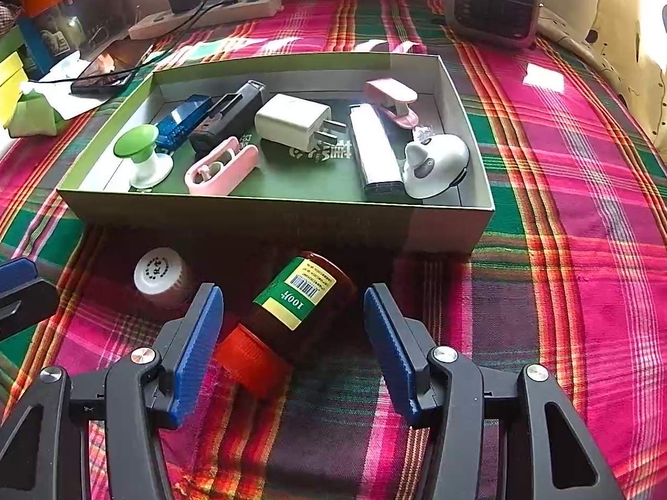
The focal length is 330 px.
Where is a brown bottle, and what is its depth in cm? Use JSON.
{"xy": [296, 309], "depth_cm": 11.4}
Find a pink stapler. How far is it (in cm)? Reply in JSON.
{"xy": [225, 167], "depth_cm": 18.3}
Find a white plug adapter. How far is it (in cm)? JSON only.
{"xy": [291, 121], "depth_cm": 19.9}
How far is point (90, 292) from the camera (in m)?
0.165
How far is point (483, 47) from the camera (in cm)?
29.6
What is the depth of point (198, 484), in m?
0.096
